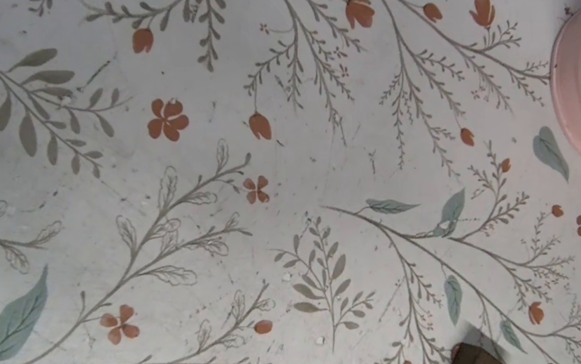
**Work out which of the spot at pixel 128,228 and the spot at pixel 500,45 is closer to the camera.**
The spot at pixel 128,228.

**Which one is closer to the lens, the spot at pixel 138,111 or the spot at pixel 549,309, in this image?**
The spot at pixel 138,111.

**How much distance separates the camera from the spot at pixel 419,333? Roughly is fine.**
About 22 centimeters.

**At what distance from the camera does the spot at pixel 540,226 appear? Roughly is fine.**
About 25 centimeters.

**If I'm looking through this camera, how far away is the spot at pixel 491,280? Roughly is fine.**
About 24 centimeters.

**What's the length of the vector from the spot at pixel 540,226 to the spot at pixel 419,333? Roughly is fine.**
About 9 centimeters.

